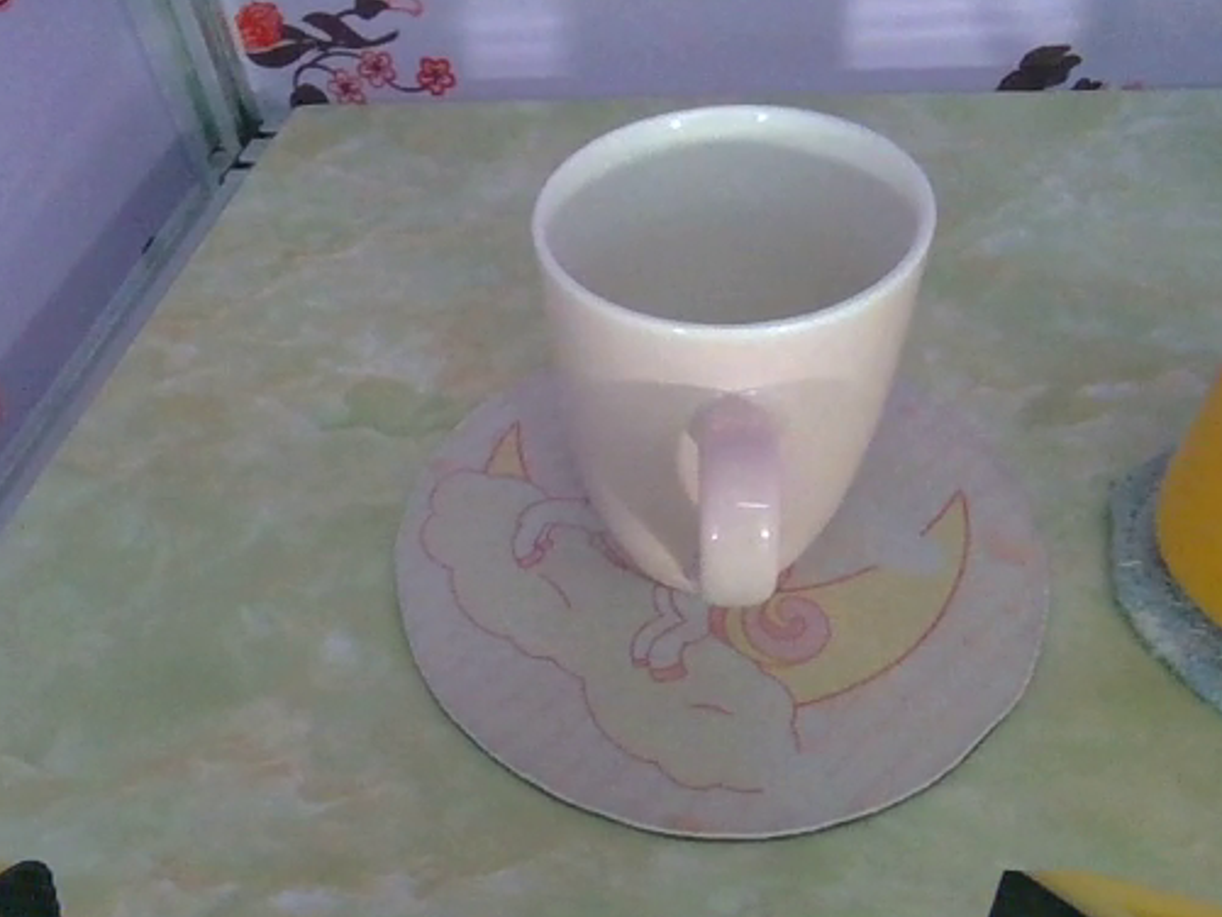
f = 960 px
Prompt: Which way, up or down in the image, would the moon-print coaster at (671, 715) have to slide to end up at the cream ceramic cup?
Response: Up.

Prompt: Is the cream ceramic cup more than 100 mm in width? (Y/N)
Response: N.

